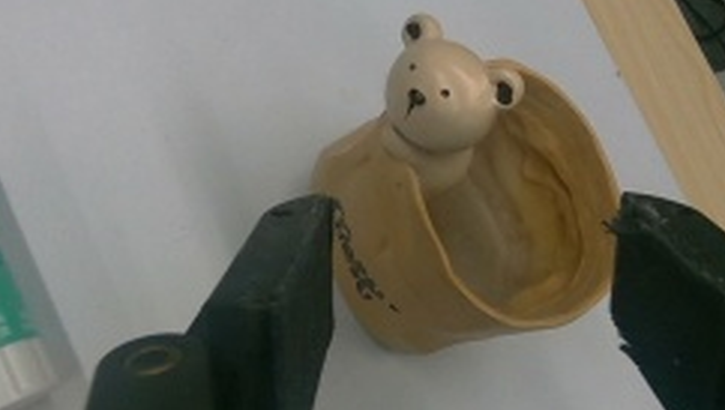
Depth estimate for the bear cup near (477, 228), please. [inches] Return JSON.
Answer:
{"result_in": 8.2}
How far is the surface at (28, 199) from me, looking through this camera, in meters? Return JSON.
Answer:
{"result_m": 0.205}
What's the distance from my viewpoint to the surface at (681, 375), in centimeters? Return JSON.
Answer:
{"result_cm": 8.0}
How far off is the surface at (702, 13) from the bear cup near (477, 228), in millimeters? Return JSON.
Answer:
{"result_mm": 1403}
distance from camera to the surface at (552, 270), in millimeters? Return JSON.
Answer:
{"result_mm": 201}
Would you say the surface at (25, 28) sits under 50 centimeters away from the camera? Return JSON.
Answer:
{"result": true}
